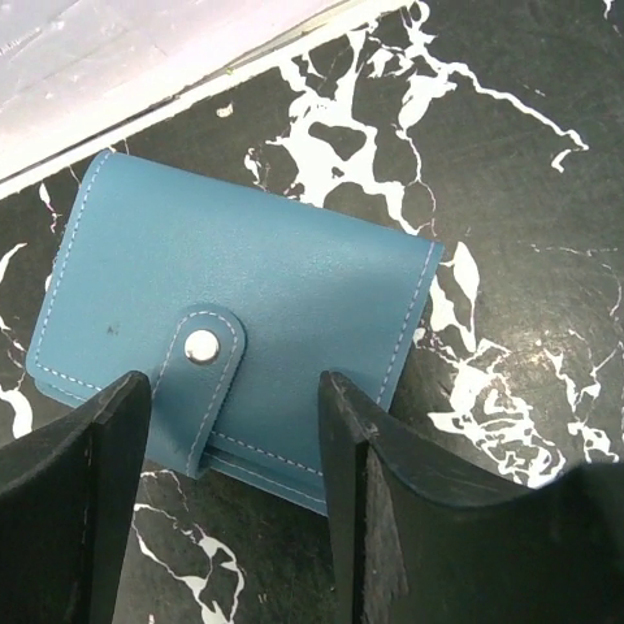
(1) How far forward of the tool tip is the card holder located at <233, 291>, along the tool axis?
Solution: 2.3 cm ahead.
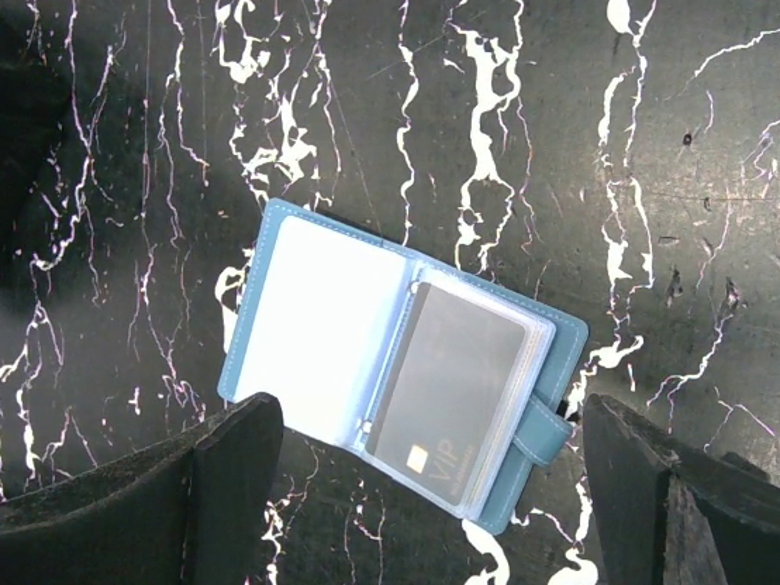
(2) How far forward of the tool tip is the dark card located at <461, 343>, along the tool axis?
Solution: 8.2 cm ahead.
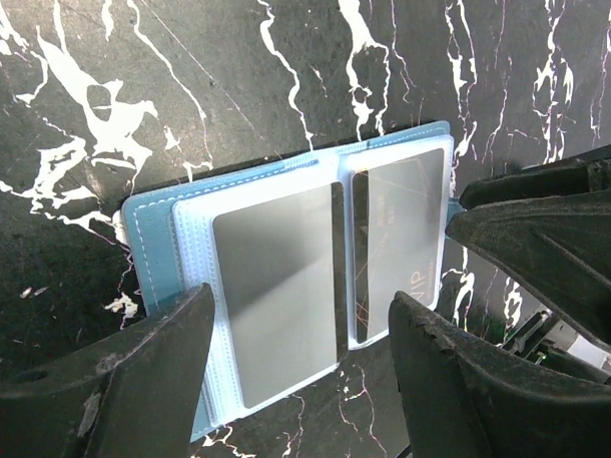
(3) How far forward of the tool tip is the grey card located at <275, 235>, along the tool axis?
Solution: 2.1 cm ahead.
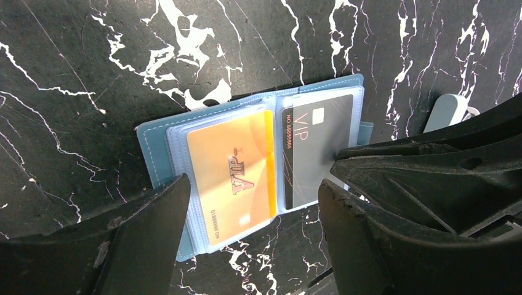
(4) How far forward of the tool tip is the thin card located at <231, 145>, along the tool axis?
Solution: 2.0 cm ahead.
